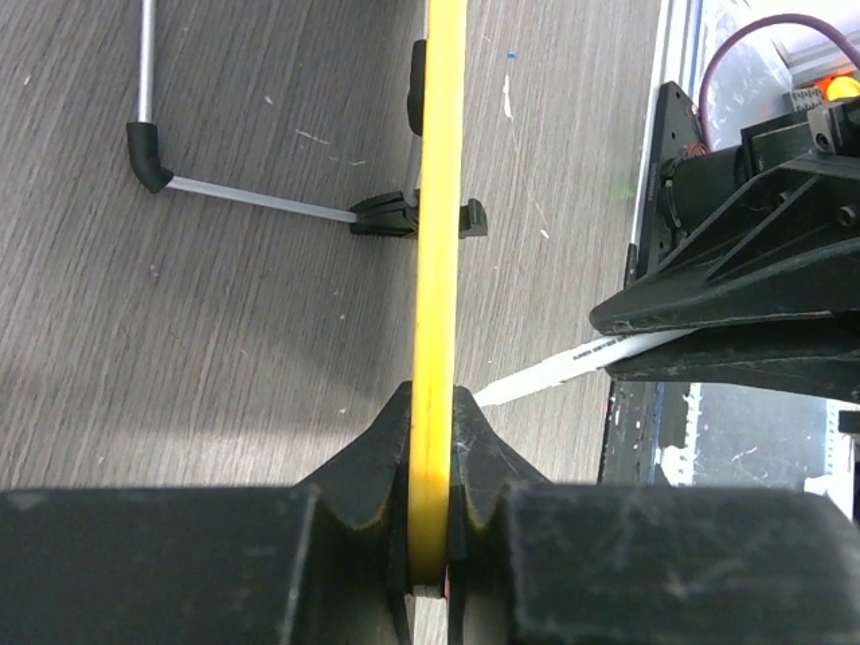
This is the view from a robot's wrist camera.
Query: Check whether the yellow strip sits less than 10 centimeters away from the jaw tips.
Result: yes
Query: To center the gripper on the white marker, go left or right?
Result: right
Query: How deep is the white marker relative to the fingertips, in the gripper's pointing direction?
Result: approx. 3.5 centimeters
